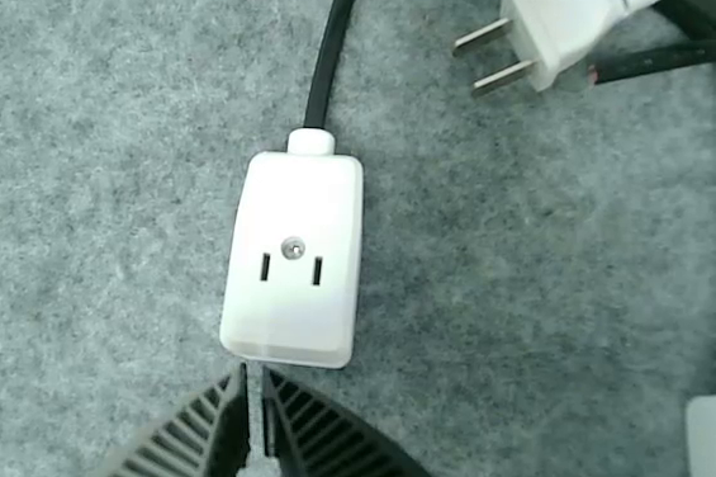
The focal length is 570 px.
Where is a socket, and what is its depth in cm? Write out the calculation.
Location: (290, 275)
Endpoints: (233, 239), (360, 253)
Size in the image = sqrt((360 - 233)^2 + (253 - 239)^2) = 128 px
True size ≈ 3.0 cm
Depth = focal length * true size / size in the image = 570 * 3.0 / 128 = 13.4 cm
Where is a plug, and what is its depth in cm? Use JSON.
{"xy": [544, 26], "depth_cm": 13.5}
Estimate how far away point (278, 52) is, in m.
0.16
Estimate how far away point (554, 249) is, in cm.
14.3
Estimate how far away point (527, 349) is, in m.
0.14
